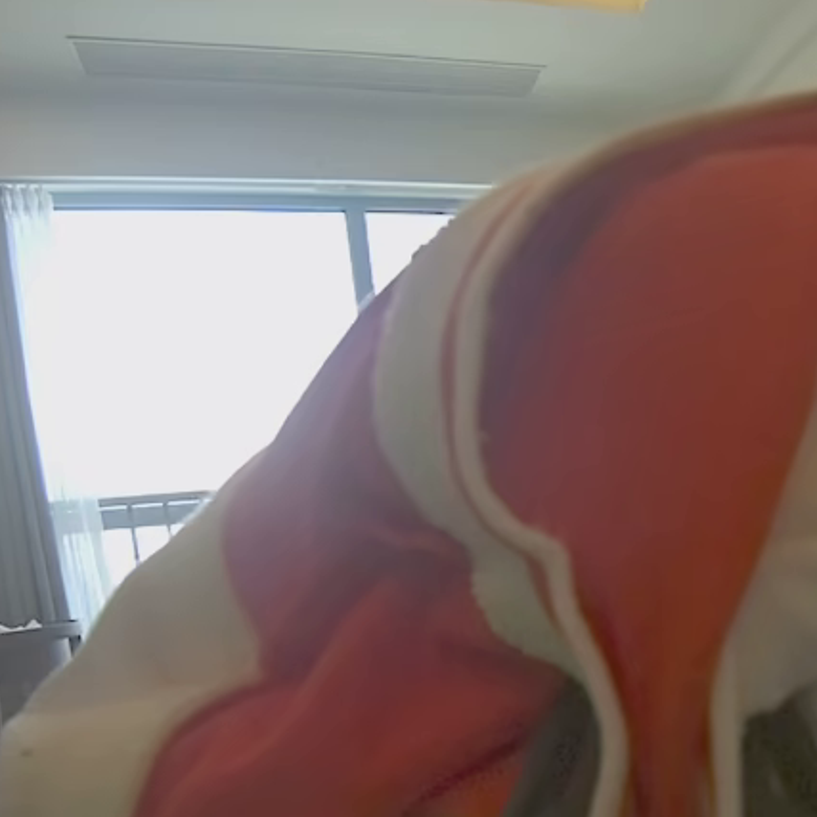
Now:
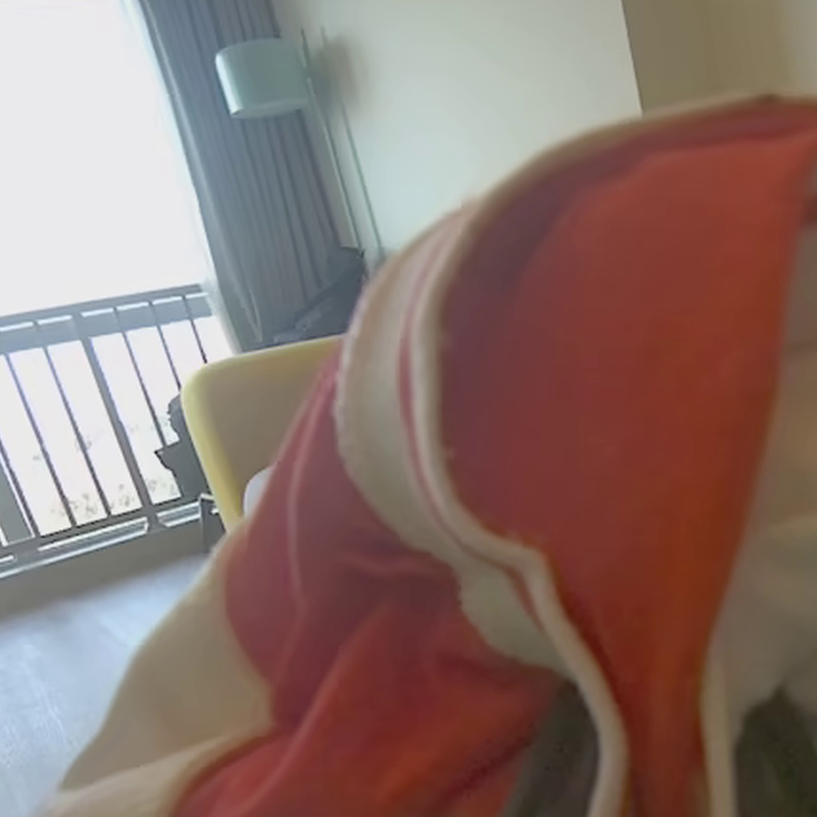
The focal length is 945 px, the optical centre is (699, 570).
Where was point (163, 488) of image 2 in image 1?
hidden
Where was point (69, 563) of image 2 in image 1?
hidden
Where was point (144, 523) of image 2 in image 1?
hidden
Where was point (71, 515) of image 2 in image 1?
hidden
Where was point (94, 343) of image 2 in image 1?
hidden
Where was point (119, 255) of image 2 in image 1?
hidden
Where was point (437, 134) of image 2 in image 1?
out of view
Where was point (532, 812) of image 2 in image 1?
on the gripper
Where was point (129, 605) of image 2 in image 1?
hidden
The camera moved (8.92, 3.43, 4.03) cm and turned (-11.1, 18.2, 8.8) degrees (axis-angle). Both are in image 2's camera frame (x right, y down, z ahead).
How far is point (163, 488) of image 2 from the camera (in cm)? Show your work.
In image 1: hidden, so can't triangulate
Depth ≈ 324.2 cm
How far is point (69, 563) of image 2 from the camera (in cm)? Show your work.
In image 1: hidden, so can't triangulate
Depth ≈ 297.1 cm
